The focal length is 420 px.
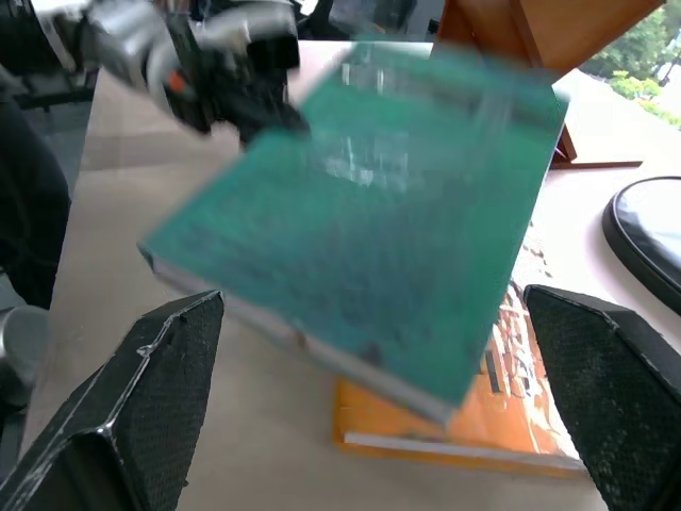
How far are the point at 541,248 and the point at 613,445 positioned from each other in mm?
295

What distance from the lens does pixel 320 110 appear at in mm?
264

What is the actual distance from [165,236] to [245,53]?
0.152 m

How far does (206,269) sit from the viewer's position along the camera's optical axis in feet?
0.577

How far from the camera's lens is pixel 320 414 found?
0.222 meters

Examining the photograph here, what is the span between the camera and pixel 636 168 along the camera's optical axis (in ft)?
1.513

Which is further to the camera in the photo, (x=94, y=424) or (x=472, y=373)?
(x=472, y=373)

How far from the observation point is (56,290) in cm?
27.6

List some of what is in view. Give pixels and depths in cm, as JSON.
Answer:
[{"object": "yellow-orange book", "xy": [483, 410], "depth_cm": 20.6}]

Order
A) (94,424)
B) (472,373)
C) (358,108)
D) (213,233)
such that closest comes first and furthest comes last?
1. (94,424)
2. (472,373)
3. (213,233)
4. (358,108)

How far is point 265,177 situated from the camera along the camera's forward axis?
0.733ft

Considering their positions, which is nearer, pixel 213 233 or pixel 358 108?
pixel 213 233

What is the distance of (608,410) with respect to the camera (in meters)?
0.071

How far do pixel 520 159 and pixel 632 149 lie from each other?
0.360 metres

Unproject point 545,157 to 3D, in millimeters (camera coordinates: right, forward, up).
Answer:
(121, 238, 56)

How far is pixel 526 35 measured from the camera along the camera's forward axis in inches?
13.47

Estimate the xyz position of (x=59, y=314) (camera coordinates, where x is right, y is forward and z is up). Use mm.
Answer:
(-174, 262, -38)

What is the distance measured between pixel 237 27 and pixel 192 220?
0.147 m
